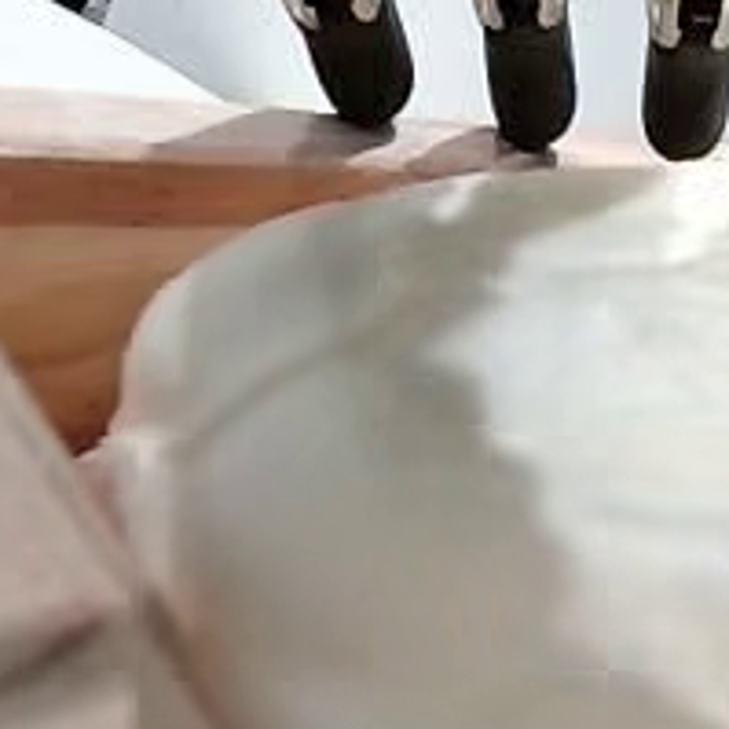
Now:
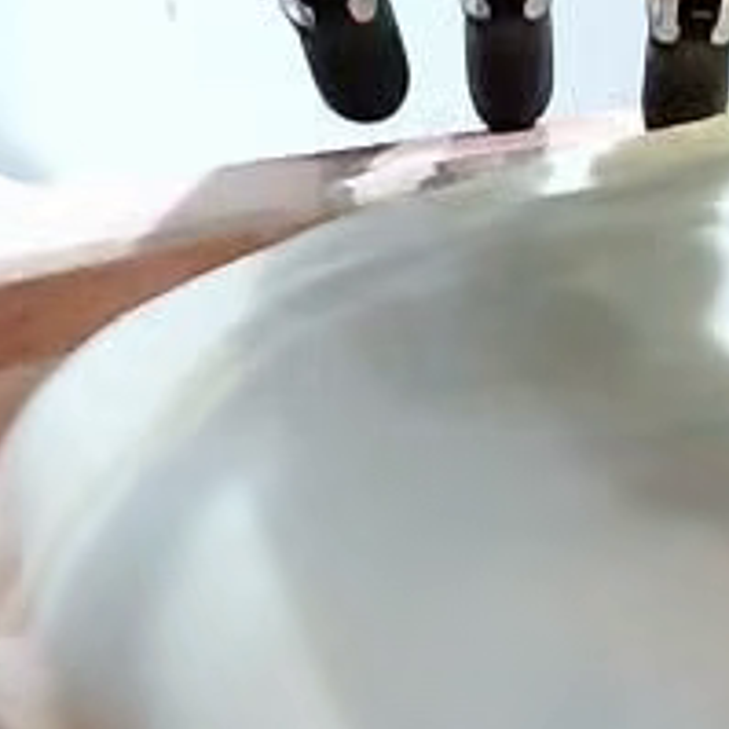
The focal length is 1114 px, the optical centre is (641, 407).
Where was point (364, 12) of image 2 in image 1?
on the gripper
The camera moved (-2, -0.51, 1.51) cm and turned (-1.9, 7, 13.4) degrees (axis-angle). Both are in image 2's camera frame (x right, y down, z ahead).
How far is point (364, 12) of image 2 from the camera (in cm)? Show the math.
Same point in image 1: it moves with the camera, so can't triangulate
Depth ~ 16.4 cm
